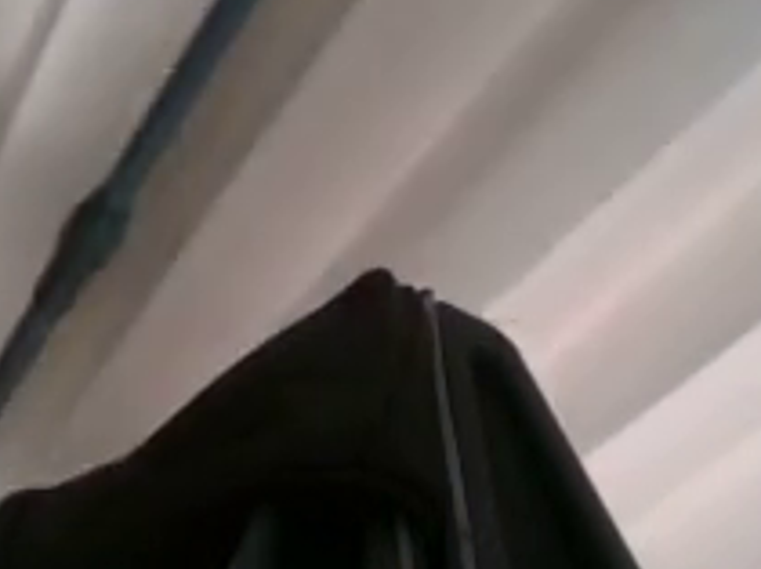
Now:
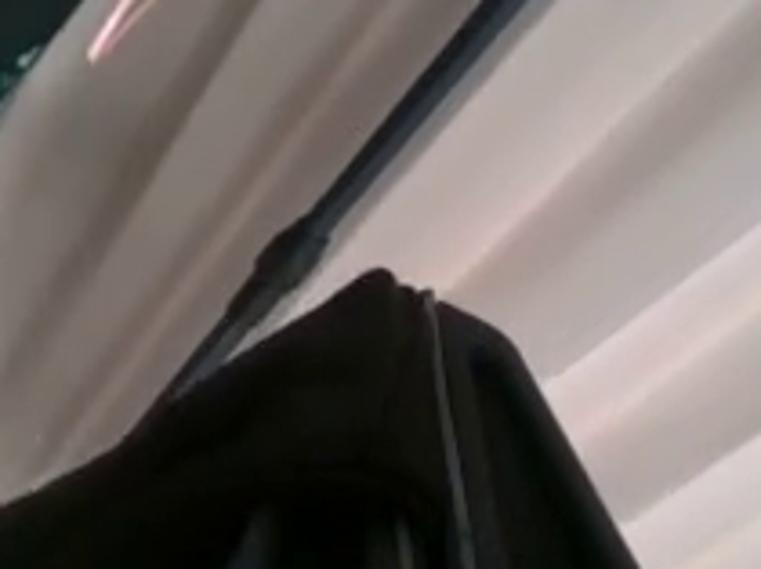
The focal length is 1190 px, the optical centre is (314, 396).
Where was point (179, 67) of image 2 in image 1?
[27, 35]
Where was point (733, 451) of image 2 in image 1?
[624, 431]
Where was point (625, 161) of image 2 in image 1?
[494, 122]
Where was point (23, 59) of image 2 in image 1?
out of view
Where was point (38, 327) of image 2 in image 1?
out of view
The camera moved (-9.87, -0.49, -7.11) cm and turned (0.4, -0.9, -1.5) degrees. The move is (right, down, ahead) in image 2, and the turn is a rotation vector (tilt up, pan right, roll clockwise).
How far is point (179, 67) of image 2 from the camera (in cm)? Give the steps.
Match in image 1: (27, 35)
Lens distortion: small
Without the rotation = (27, 35) rotated by (-0.4, 0.9, 1.5) degrees = (57, 38)
Shift in x = 57 - 179 = -122 px
Pixels from centre = 57 - 314 = -257 px
Depth = (focal length · move right - pixels from centre · move ahead) / shift = (1190 · (-9.87) - (-257) · (-7.11)) / (-122) = (-11745.3 - 1827.27) / (-122) = -13572.57 / (-122) = 111.3 cm
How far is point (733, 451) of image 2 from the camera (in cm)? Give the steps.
Match in image 1: (624, 431)
Lens distortion: small
Without the rotation = (624, 431) rotated by (-0.4, 0.9, 1.5) degrees = (643, 448)
Shift in x = 643 - 733 = -90 px
Pixels from centre = 643 - 314 = 329 px
Depth = (focal length · move right - pixels from centre · move ahead) / shift = (1190 · (-9.87) - 329 · (-7.11)) / (-90) = (-11745.3 - (-2339.19)) / (-90) = -9406.11 / (-90) = 104.5 cm
